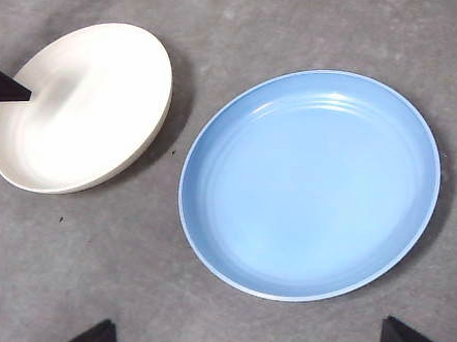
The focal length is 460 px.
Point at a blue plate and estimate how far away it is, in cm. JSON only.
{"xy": [312, 182], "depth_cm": 37.4}
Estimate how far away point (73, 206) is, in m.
0.438
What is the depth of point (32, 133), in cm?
47.5
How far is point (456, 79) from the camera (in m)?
0.384
